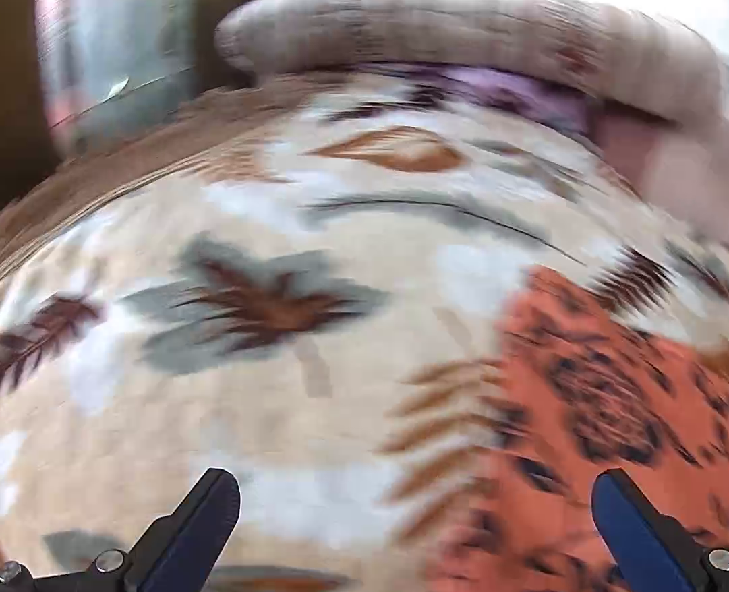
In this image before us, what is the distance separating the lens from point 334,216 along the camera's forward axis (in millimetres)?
315

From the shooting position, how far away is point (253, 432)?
0.175 meters

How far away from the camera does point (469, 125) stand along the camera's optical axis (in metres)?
0.515

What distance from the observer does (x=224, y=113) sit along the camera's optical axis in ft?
1.519

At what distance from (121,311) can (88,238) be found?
9.4cm

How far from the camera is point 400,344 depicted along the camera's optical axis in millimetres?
226

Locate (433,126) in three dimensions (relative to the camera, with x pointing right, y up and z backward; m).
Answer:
(0.083, 0.220, -0.497)

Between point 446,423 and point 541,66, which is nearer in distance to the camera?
point 446,423

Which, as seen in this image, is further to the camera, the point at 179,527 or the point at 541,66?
the point at 541,66

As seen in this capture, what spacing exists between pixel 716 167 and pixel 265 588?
742mm

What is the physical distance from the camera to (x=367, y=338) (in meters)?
0.226

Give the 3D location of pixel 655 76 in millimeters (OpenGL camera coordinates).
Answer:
(352, 300, -378)

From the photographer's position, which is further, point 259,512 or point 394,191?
point 394,191

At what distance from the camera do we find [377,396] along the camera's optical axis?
7.82 inches

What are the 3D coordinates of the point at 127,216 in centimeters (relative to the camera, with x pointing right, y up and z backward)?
(-18.6, 6.7, -28.2)

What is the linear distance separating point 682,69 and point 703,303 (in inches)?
11.84

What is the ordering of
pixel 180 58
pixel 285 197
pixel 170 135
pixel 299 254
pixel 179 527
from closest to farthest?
pixel 179 527 < pixel 299 254 < pixel 285 197 < pixel 170 135 < pixel 180 58

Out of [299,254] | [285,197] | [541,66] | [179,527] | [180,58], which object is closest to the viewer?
[179,527]

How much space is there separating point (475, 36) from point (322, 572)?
1.886ft

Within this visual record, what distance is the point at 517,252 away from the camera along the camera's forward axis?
1.054 ft

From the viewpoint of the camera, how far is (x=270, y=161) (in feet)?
1.237

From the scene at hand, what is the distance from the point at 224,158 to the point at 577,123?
49.0 centimetres

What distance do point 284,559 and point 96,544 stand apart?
0.283 feet
